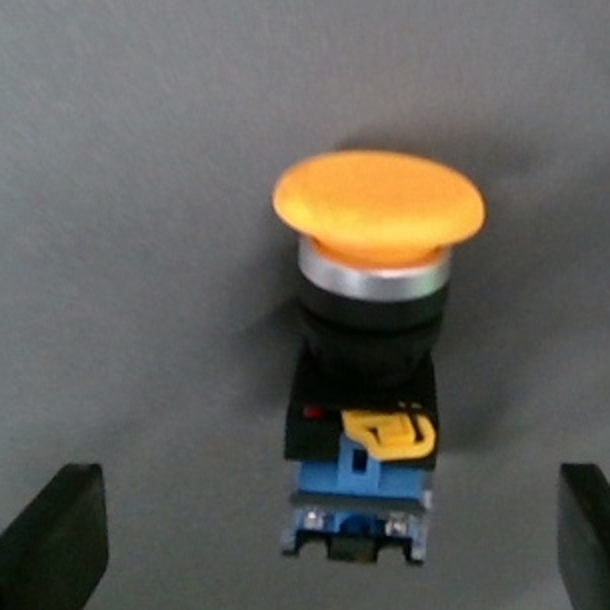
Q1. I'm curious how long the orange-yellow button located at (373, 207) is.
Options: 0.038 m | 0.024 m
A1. 0.038 m

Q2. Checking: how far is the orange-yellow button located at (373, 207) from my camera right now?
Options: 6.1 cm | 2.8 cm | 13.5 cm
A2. 13.5 cm

